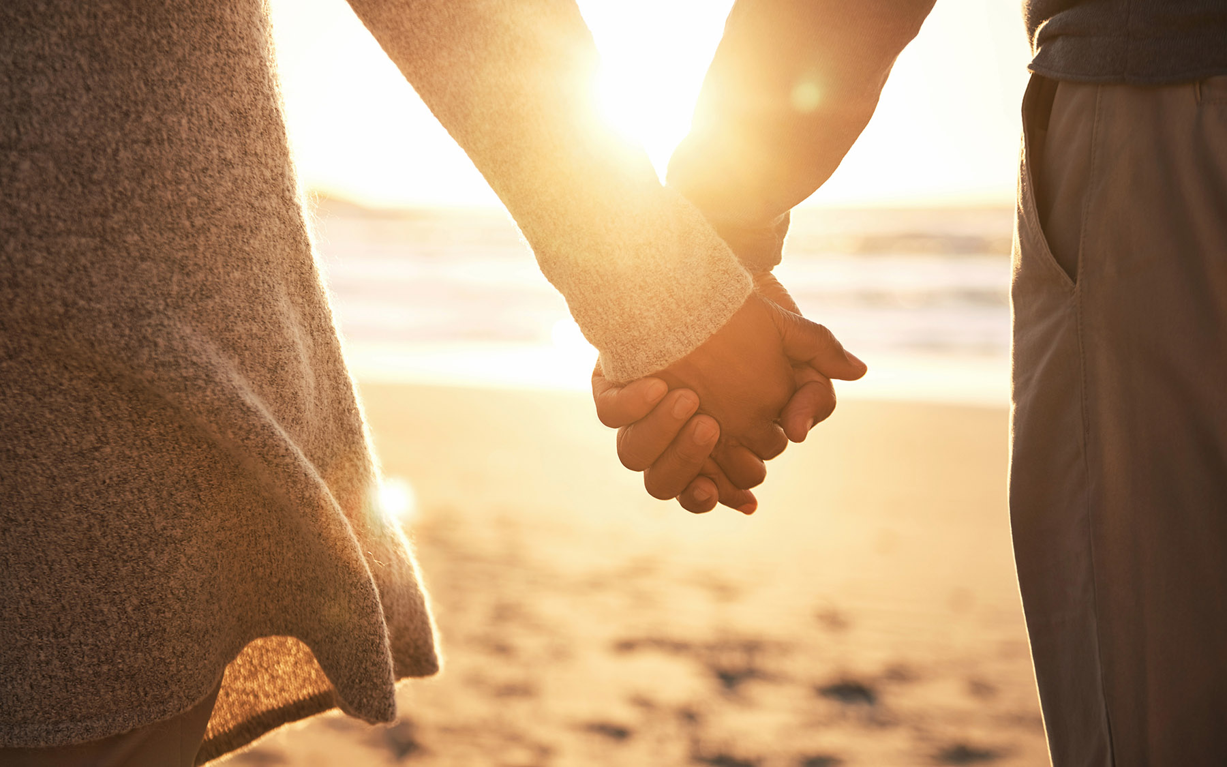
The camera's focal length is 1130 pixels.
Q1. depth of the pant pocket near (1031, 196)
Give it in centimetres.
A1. Roughly 68.2 cm from the viewpoint.

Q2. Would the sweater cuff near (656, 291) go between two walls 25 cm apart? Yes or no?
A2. yes

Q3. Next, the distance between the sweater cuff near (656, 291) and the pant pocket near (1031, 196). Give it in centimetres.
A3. I'd say 23.2 cm.

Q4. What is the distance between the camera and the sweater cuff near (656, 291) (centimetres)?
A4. Depth: 70.8 cm.

